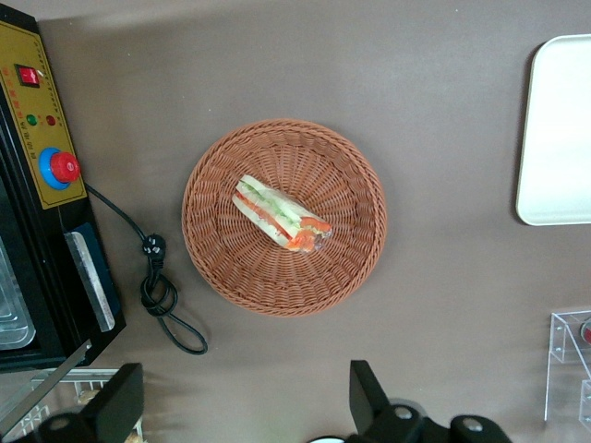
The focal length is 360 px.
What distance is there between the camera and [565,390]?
622mm

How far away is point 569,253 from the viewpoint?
56.3 cm

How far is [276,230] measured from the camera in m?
0.471

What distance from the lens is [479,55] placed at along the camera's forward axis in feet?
1.639

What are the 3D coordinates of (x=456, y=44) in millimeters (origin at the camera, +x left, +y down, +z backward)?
(-221, -254, -497)

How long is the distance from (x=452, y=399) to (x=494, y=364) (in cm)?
9.6

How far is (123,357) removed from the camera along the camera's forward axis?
2.078 feet

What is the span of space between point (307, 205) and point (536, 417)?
1.847 feet

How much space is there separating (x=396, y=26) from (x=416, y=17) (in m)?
0.028

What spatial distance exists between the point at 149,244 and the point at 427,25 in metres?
0.507

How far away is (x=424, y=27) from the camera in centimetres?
49.3

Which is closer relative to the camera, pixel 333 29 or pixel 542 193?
pixel 333 29

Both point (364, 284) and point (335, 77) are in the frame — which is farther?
point (364, 284)

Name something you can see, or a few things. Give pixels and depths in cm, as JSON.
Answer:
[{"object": "round reddish-brown basket", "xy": [212, 249], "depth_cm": 54.9}, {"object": "sandwich", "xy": [277, 214], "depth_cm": 47.3}, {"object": "cream tray", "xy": [559, 129], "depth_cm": 51.7}]

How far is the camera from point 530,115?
514mm

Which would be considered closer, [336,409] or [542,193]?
[542,193]

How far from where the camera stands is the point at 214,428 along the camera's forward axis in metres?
0.664

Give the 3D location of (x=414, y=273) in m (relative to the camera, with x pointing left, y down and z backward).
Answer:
(-0.188, 0.077, -0.580)
